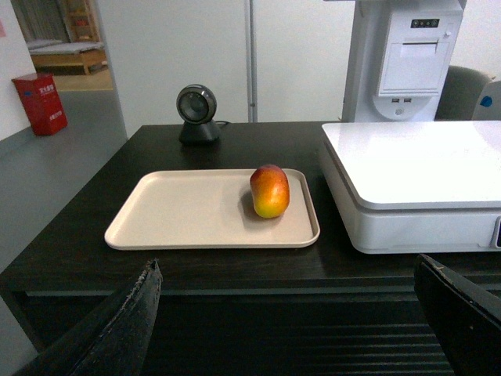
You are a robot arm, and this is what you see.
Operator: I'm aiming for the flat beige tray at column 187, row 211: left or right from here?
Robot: left
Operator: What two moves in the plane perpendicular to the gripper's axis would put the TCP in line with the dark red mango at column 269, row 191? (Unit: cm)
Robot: right by 1.1, down by 15.9
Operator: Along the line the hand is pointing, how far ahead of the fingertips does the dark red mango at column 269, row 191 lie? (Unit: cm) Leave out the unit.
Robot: 32.0
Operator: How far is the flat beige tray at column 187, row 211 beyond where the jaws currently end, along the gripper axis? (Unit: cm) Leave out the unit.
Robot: 34.3
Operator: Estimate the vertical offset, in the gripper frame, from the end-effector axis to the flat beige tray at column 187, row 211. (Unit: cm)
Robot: down by 20.9
